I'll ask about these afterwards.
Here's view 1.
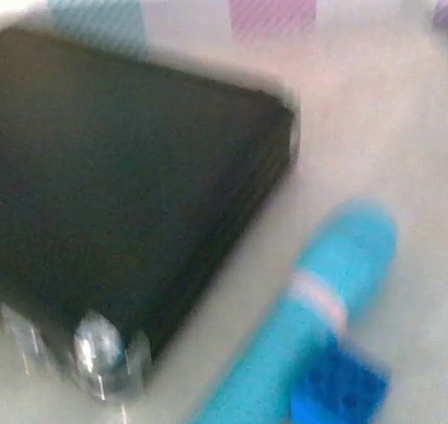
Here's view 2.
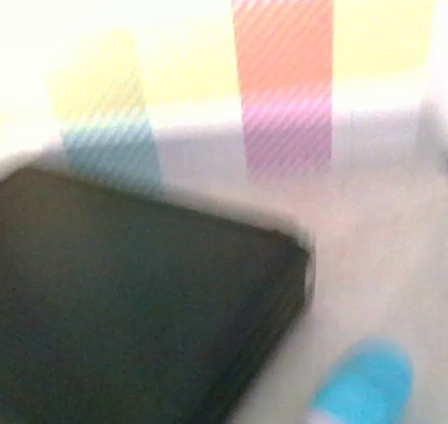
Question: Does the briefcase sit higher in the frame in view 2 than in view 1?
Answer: no

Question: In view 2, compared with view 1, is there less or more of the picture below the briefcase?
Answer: less

